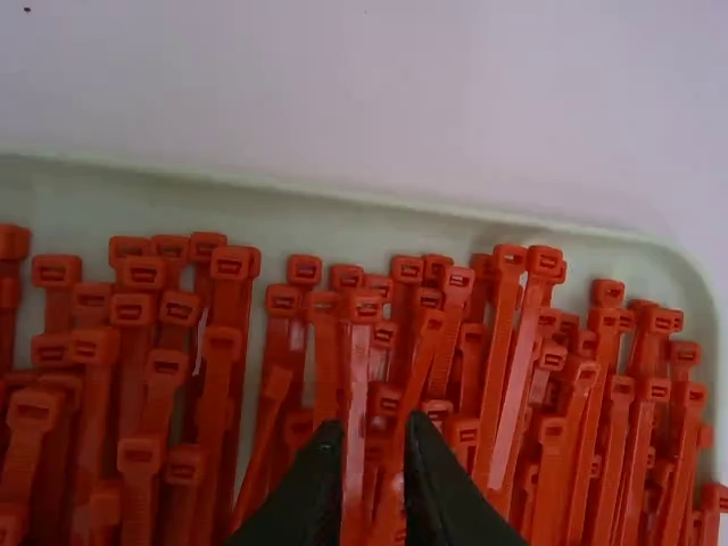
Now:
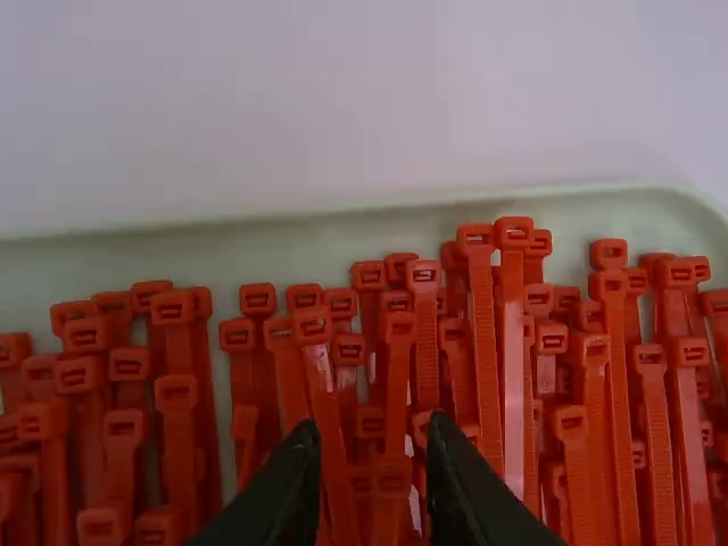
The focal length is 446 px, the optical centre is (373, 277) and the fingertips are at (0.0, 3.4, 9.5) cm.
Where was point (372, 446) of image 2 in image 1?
[386, 423]
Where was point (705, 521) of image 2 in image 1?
[632, 530]
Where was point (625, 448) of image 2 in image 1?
[587, 460]
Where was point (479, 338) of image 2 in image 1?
[495, 346]
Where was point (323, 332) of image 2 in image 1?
[373, 316]
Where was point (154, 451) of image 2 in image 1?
[183, 391]
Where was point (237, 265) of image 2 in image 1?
[288, 234]
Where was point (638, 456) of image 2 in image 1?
[595, 468]
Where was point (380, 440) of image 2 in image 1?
[393, 418]
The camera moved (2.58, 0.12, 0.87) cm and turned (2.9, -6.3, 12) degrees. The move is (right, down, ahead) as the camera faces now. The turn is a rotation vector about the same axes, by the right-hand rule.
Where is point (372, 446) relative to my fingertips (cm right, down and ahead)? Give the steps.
Same point in image 1: (386, 423)
Lens distortion: small
Corrected for the turn = (386, 423) rotated by (-2.9, 6.3, -12) degrees = (469, 439)
Disparity in x = 469 - 372 = 97 px
Pixels from centre = 469 - 373 = 96 px
Depth = (focal length × move right - pixels from centre × move ahead) / disparity = (446 × 2.58 - 96 × 0.87) / 97 = (1150.68 - 83.52) / 97 = 1067.16 / 97 = 11.0 cm
Right of the camera = (x - centre x) × depth / focal length = (372 - 373) × 11.0 / 446 = 0.0 cm
Down from the camera = (y - centre y) × depth / focal length = (446 - 277) × 11.0 / 446 = 4.2 cm
From the fingertips = (right, down, depth) - fingertips = (0.0, 4.2, 11.0) - (0.0, 3.4, 9.5) = (0.0, 0.8, 1.5) cm
If I closed now, would that point be between the fingertips? maybe
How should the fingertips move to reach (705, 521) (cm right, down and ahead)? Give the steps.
Same point in image 1: (632, 530)
Lens distortion: small
Corrected for the turn = (632, 530) rotated by (-2.9, 6.3, -12) degrees = (768, 511)
Disparity in x = 768 - 705 = 63 px
Pixels from centre = 768 - 373 = 395 px
Depth = (focal length × move right - pixels from centre × move ahead) / disparity = (446 × 2.58 - 395 × 0.87) / 63 = (1150.68 - 343.65) / 63 = 807.03 / 63 = 12.8 cm
Right of the camera = (x - centre x) × depth / focal length = (705 - 373) × 12.8 / 446 = 9.5 cm
Down from the camera = (y - centre y) × depth / focal length = (521 - 277) × 12.8 / 446 = 7.0 cm
From the fingertips = (right, down, depth) - fingertips = (9.5, 7.0, 12.8) - (0.0, 3.4, 9.5) = (9.5, 3.6, 3.3) cm
If I closed now, would that point be between the fingertips? no
